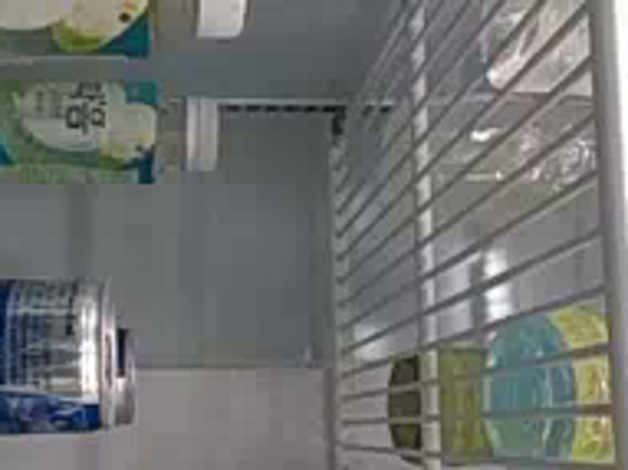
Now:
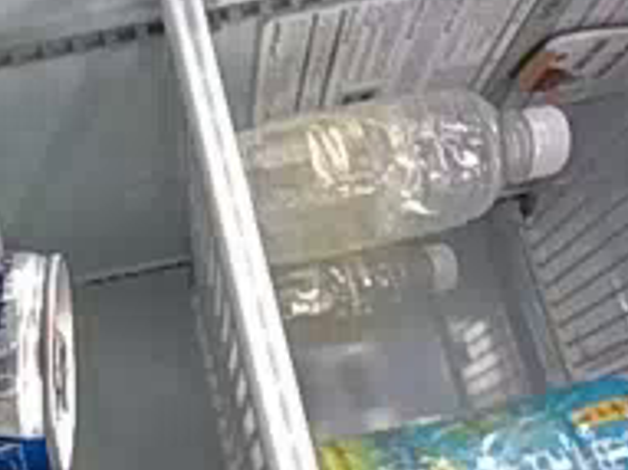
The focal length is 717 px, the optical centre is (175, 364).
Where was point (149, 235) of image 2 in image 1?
[316, 62]
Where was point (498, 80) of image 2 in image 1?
out of view
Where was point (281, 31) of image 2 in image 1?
out of view
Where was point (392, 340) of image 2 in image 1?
[526, 242]
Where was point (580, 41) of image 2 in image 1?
out of view
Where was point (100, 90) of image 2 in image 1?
out of view
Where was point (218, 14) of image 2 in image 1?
out of view
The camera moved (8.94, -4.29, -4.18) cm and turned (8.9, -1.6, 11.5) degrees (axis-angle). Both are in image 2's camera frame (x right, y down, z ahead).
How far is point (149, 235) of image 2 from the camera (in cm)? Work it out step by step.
In image 1: (316, 62)
Lens distortion: small
Corrected for the turn = (316, 62) rotated by (-8.9, 1.6, -11.5) degrees = (279, 162)
Parallax in x = 279 − 149 = 130 px
Pixels from centre = 279 − 175 = 104 px
Depth = (focal length × move right − pixels from centre × move ahead) ÷ parallax = (717 × 8.94 − 104 × (-4.18)) ÷ 130 = (6409.98 − (-434.72)) ÷ 130 = 6844.7 ÷ 130 = 52.7 cm
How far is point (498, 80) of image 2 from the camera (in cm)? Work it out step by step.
In image 1: out of view, so can't triangulate
Estimated depth ≈ 42.2 cm
